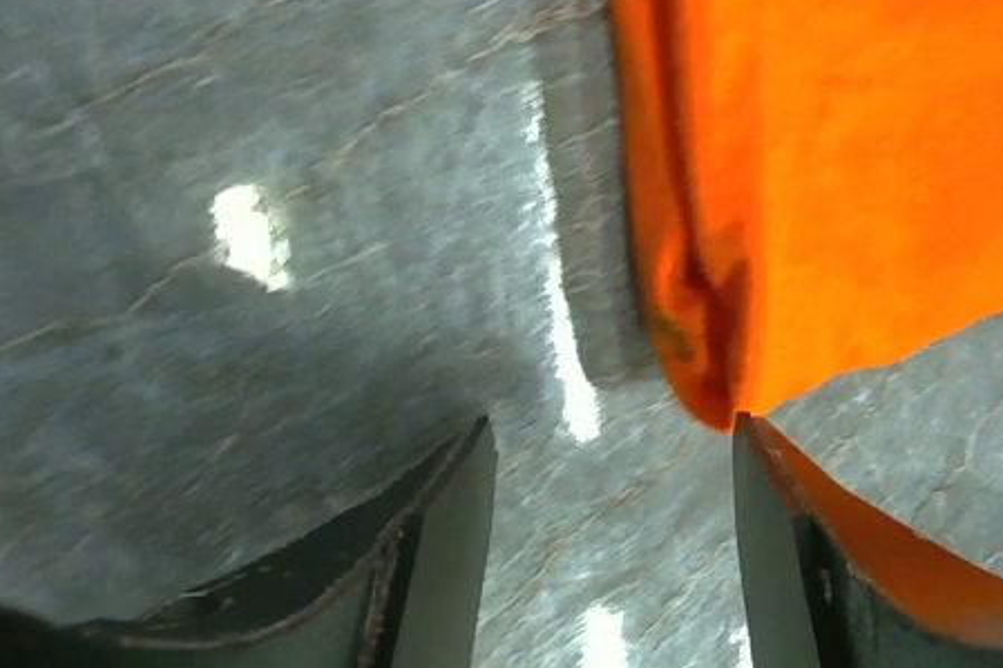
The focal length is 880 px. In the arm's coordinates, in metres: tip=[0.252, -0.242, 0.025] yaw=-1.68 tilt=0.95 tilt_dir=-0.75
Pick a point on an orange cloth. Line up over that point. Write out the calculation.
Orange cloth: pixel (887, 3)
Spot straight below the gripper: (550, 420)
Gap right in the image ≈ 0.067 m
Gap up in the image ≈ 0.079 m
Image right, in the arm's axes = (cos(yaw), sin(yaw)) = (cos(-1.68), sin(-1.68)) = (-0.109, -0.994)
Image up, in the arm's axes = (-sin(yaw), cos(yaw)) = (0.994, -0.109)
Move = gap right · image right + gap up · image up = 0.067 · (-0.109, -0.994) + 0.079 · (0.994, -0.109) = (0.071, -0.075) m
Target = tip + move = (0.252, -0.242) + (0.071, -0.075) = (0.323, -0.317) m
Length of the move = √(0.071² + (-0.075)²) = 0.103 m
Lined up already (within 0.02 m)? 0.103 ≥ 0.02, so no
